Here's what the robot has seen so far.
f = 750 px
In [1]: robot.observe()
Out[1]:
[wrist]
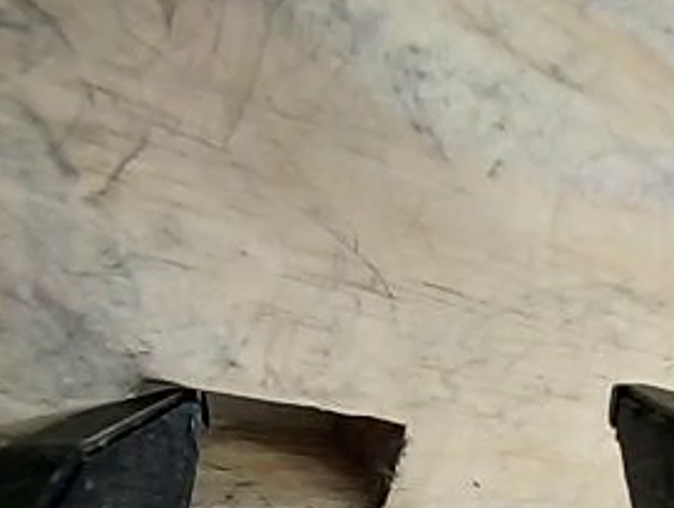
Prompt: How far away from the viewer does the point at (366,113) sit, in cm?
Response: The depth is 9.5 cm.

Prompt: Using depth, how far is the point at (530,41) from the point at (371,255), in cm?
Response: I'd say 3.5 cm.

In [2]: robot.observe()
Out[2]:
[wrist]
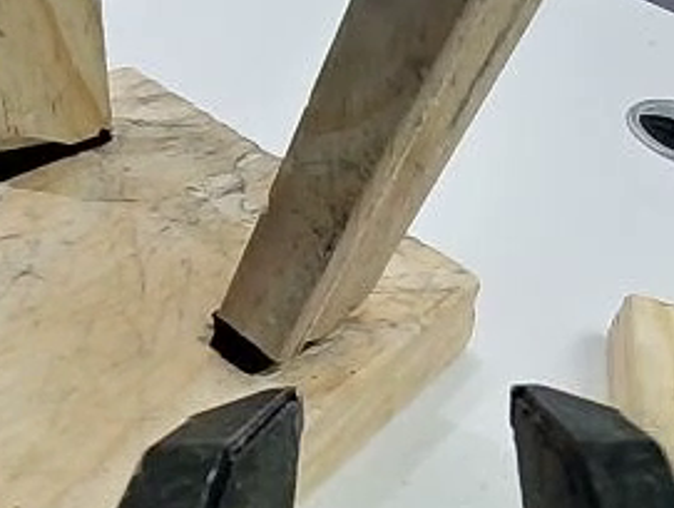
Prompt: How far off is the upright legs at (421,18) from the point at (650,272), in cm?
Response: Best guess: 16.5 cm.

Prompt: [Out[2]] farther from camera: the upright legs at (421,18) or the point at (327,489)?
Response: The point at (327,489) is more distant.

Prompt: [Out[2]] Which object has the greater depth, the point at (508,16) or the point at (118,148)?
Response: The point at (118,148), I'd say.

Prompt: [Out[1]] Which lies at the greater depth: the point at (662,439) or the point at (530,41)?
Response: I think the point at (530,41).

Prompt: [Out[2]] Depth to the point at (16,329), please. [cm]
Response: That's 16.0 cm.

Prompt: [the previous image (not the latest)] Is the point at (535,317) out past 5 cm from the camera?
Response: yes

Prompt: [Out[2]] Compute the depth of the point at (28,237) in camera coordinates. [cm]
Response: I'd estimate 18.3 cm.

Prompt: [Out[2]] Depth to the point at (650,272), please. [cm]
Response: 24.7 cm from the camera.

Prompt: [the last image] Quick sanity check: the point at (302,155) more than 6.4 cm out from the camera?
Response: yes

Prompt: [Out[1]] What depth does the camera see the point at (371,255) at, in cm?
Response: It's roughly 9.9 cm from the lens.

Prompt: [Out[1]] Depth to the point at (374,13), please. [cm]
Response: I'd estimate 9.4 cm.

